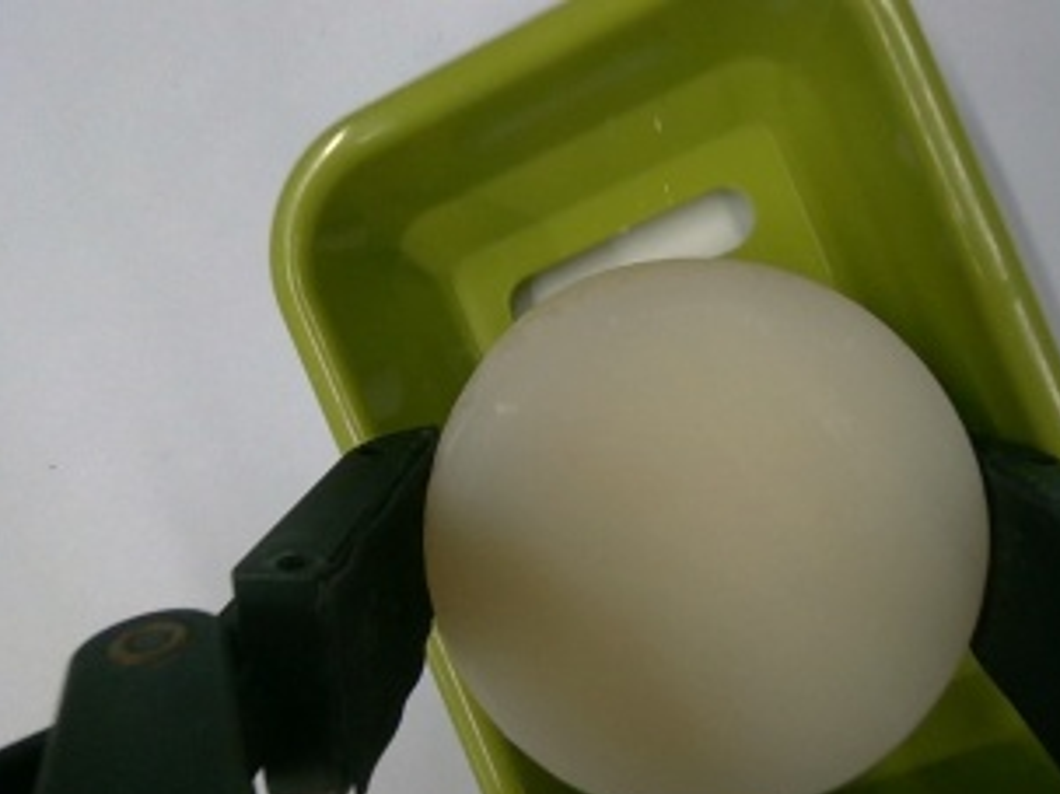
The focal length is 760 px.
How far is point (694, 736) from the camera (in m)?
0.074
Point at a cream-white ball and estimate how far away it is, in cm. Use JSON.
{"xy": [708, 540], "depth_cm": 7.2}
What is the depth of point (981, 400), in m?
0.107
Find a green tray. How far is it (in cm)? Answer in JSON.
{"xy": [648, 103], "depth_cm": 11.7}
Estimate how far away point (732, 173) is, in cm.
12.3
